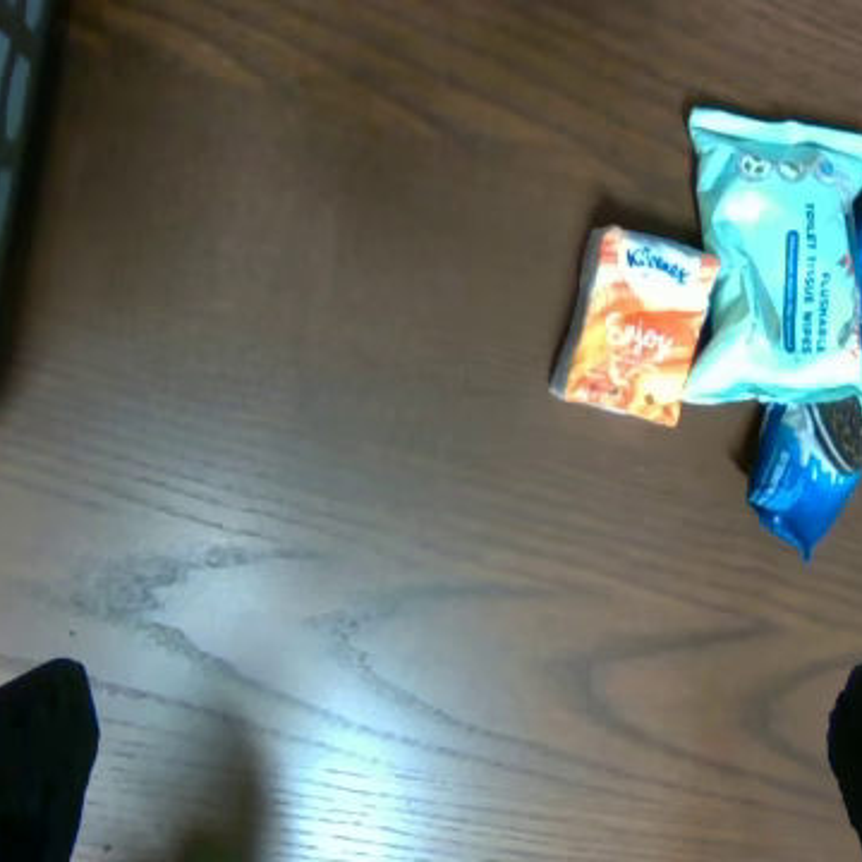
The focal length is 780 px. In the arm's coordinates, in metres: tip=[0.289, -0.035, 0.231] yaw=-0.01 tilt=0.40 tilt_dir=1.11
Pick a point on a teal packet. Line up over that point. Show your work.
Teal packet: at (784, 171)
Where the gripper would land: (354, 455)
Gap right in the image ≈ 0.169 m
Gap up in the image ≈ 0.118 m
Image right, in the arm's axes = (cos(yaw), sin(yaw)) = (cos(-0.01), sin(-0.01)) = (1.000, -0.010)
Image up, in the arm's axes = (-sin(yaw), cos(yaw)) = (0.010, 1.000)
Move = gap right × image right + gap up × image up = 0.169 × (1.000, -0.010) + 0.118 × (0.010, 1.000) = (0.170, 0.116) m
Target = tip + move = (0.289, -0.035) + (0.170, 0.116) = (0.459, 0.081) m
Length of the move = √(0.170² + 0.116²) = 0.206 m
Lined up before the move (within 0.02 m)? 0.206 ≥ 0.02, so no
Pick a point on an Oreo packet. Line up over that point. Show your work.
Oreo packet: at (822, 439)
Where the gripper would land: (354, 455)
Gap right in the image ≈ 0.198 m
Gap up in the image ≈ 0.009 m
Image right, in the arm's axes = (cos(yaw), sin(yaw)) = (cos(-0.01), sin(-0.01)) = (1.000, -0.010)
Image up, in the arm's axes = (-sin(yaw), cos(yaw)) = (0.010, 1.000)
Move = gap right × image right + gap up × image up = 0.198 × (1.000, -0.010) + 0.009 × (0.010, 1.000) = (0.198, 0.007) m
Target = tip + move = (0.289, -0.035) + (0.198, 0.007) = (0.487, -0.028) m
Length of the move = √(0.198² + 0.007²) = 0.198 m
Lined up before the move (within 0.02 m)? 0.198 ≥ 0.02, so no
